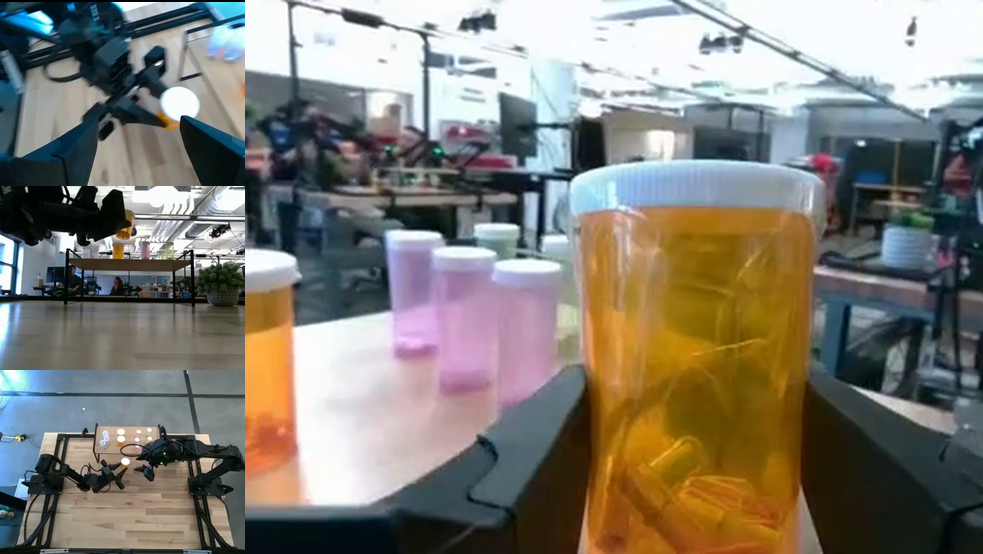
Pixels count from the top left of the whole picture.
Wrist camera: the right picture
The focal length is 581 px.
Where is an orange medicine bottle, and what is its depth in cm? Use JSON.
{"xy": [692, 381], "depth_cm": 9.0}
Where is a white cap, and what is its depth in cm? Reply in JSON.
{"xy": [693, 187], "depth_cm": 8.7}
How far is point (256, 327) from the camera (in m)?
0.186
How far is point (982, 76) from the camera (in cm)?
482.1
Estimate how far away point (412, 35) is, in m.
4.406
